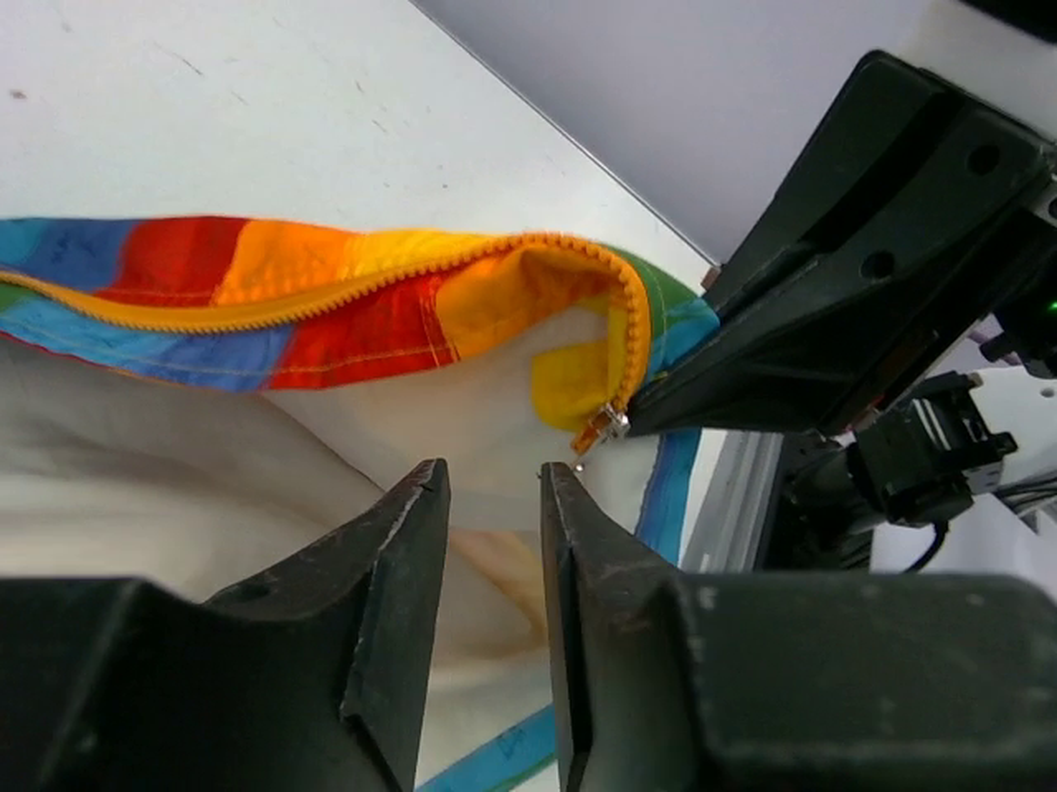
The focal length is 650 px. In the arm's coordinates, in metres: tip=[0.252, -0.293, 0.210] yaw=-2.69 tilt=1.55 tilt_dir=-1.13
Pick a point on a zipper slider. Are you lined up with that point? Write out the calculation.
Zipper slider: at (611, 424)
Going straight down, the gripper lands at: (296, 677)
Offset right in the picture: about 0.039 m
Offset up in the picture: about 0.031 m
Picture right, in the arm's axes = (cos(yaw), sin(yaw)) = (cos(-2.69), sin(-2.69)) = (-0.900, -0.436)
Picture up, in the arm's axes = (-sin(yaw), cos(yaw)) = (0.436, -0.900)
Move = offset right * picture right + offset up * picture up = 0.039 * (-0.900, -0.436) + 0.031 * (0.436, -0.900) = (-0.022, -0.045) m
Goal = tip + move = (0.252, -0.293) + (-0.022, -0.045) = (0.230, -0.338) m
Length of the move = sqrt((-0.022)^2 + (-0.045)^2) = 0.050 m
Lined up (within 0.02 m)? 0.050 >= 0.02, so no
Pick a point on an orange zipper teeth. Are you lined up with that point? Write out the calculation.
Orange zipper teeth: at (207, 320)
Going straight down, the gripper lands at: (296, 677)
Offset right in the picture: about -0.075 m
Offset up in the picture: about 0.076 m
Picture right, in the arm's axes = (cos(yaw), sin(yaw)) = (cos(-2.69), sin(-2.69)) = (-0.900, -0.436)
Picture up, in the arm's axes = (-sin(yaw), cos(yaw)) = (0.436, -0.900)
Move = offset right * picture right + offset up * picture up = -0.075 * (-0.900, -0.436) + 0.076 * (0.436, -0.900) = (0.101, -0.036) m
Goal = tip + move = (0.252, -0.293) + (0.101, -0.036) = (0.353, -0.329) m
Length of the move = sqrt(0.101^2 + (-0.036)^2) = 0.107 m
Lined up (within 0.02 m)? 0.107 >= 0.02, so no
